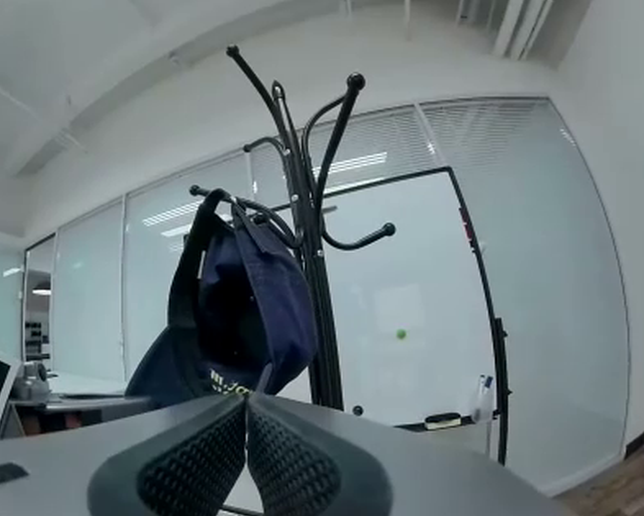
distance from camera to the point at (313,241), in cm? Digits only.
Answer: 38.1
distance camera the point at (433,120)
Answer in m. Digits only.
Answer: 1.536
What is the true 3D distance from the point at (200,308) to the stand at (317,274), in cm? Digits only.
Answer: 18.0
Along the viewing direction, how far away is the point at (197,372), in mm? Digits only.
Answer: 211
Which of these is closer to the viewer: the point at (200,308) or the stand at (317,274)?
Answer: point at (200,308)
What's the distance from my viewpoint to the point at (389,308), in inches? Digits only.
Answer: 34.9
